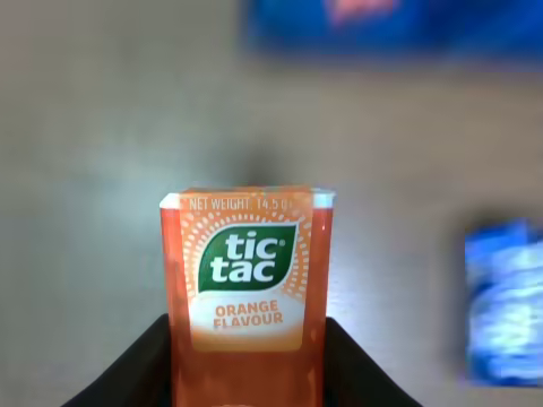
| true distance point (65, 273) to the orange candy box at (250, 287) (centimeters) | 13.8 |
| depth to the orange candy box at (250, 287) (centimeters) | 7.8 |
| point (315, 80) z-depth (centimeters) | 17.9 |
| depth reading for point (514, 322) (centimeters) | 17.1 |
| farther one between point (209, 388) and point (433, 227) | point (433, 227) |
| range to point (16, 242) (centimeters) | 17.1 |
